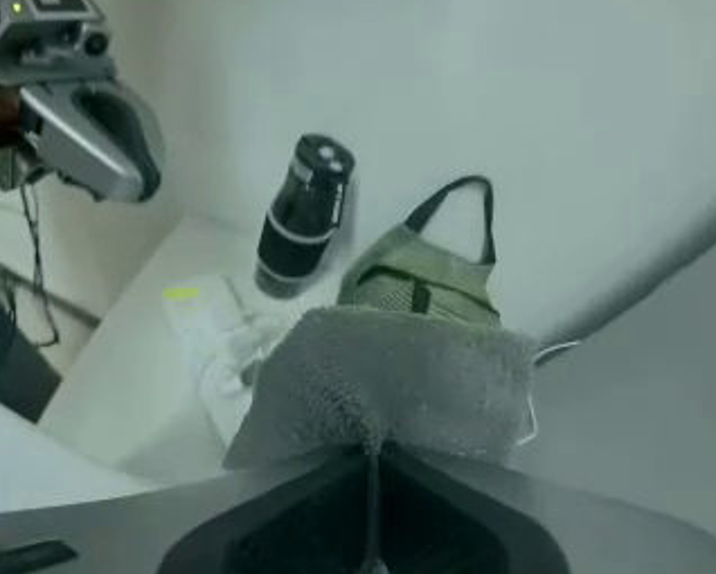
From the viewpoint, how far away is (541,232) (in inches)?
20.97

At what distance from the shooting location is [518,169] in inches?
18.43

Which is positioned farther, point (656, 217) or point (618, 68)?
point (656, 217)

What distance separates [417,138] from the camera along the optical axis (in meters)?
0.468

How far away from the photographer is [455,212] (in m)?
0.532

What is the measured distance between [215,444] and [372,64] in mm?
510

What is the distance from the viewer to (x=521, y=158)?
455mm

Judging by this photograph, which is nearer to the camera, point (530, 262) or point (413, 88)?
point (413, 88)

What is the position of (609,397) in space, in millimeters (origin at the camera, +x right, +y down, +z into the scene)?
(415, 189, 475)

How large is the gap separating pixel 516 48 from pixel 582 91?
0.110m

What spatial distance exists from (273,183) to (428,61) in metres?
0.310

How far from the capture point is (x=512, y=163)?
0.463m

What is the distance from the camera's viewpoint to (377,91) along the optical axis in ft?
1.404

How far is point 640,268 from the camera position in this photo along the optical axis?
0.531 m

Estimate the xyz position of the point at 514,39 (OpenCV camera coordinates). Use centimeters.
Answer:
(19.6, -31.4, 34.5)

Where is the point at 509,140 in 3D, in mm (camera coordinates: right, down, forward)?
(219, -212, 441)

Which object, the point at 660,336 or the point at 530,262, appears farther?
the point at 530,262

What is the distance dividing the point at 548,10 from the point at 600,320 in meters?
0.608

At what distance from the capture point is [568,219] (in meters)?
0.503

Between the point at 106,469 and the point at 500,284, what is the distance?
26.19 inches

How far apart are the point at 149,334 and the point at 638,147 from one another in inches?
28.66
